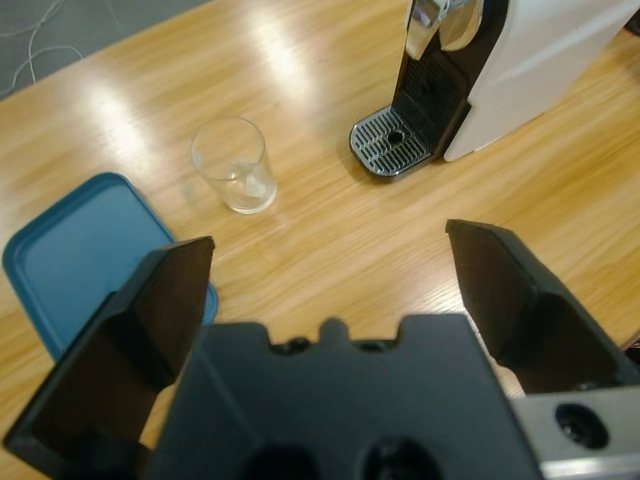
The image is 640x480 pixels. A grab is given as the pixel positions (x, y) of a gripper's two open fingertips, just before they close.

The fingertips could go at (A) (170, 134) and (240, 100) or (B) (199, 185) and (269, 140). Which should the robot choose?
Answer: B

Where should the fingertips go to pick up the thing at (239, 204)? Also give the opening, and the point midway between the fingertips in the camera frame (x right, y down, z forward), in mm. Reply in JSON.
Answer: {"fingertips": [[192, 177], [271, 140]], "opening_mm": 90, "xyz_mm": [-98, -105, 309]}

